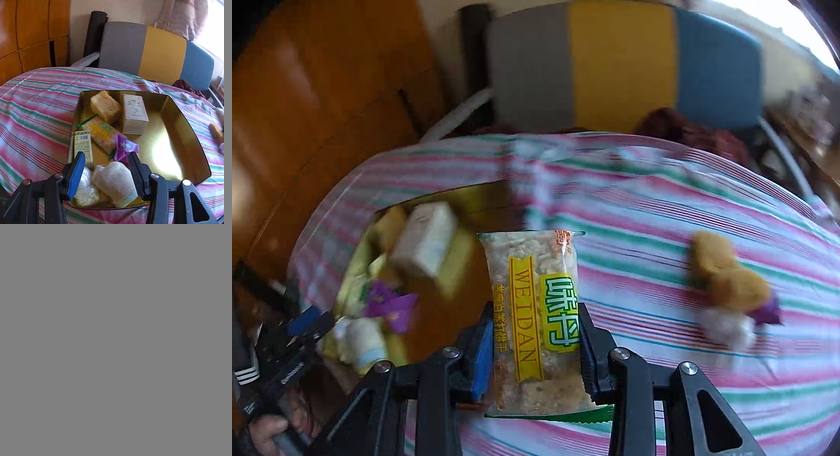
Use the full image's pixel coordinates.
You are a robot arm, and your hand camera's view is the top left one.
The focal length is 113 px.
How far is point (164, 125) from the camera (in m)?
0.293
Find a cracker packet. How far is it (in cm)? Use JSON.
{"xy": [101, 133], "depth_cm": 23.2}
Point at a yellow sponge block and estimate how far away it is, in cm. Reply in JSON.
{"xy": [105, 106], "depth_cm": 26.5}
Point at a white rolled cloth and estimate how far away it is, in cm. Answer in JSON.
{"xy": [116, 181], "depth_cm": 14.3}
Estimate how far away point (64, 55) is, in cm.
107.1
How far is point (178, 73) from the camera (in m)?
0.766
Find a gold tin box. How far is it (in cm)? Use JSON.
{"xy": [189, 128], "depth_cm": 22.5}
